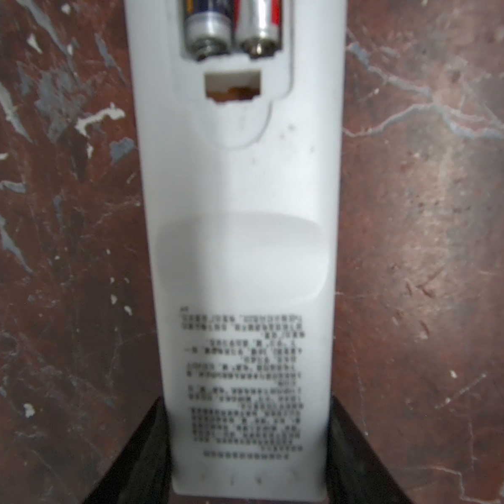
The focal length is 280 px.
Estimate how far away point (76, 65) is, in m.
0.08
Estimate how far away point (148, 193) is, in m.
0.07
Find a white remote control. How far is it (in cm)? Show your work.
Pixel: (242, 183)
Opposite edges: (149, 250), (336, 250)
Size in the image = 336 - 149 = 187 px
Actual size ≈ 4.6 cm
Depth = focal length · actual size / size in the image = 280 · 4.6 / 187 = 6.9 cm
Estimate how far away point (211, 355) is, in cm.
7.4
